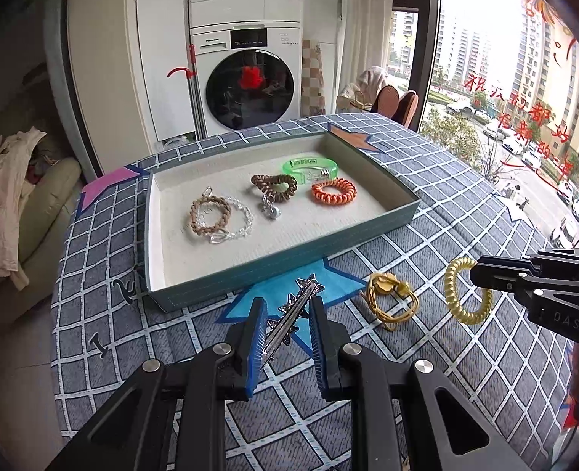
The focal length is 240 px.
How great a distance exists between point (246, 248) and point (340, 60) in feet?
5.453

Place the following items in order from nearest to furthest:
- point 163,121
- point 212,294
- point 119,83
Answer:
1. point 212,294
2. point 119,83
3. point 163,121

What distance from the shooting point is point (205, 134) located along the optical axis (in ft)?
3.356

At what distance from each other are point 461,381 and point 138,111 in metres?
1.146

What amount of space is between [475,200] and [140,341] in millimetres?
507

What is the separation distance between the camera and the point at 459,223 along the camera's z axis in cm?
26.6

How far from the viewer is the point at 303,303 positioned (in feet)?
0.416

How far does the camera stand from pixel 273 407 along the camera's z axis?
0.436 feet

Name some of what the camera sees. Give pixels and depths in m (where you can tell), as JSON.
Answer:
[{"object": "teal tray", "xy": [285, 265], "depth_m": 0.204}, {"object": "silver spiked hair clip", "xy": [305, 292]}, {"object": "yellow cord hair tie", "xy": [390, 299]}]

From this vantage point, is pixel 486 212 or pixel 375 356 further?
pixel 486 212

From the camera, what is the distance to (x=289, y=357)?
161mm

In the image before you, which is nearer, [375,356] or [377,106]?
[375,356]

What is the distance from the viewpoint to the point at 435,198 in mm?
302

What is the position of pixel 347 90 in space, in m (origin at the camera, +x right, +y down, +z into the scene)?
(0.285, -0.714, 0.972)

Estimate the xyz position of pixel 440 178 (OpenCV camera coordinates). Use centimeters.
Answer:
(27.1, -10.4, 35.2)

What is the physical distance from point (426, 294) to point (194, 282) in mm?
210

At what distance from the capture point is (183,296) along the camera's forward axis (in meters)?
0.175

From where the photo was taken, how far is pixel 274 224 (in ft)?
0.835
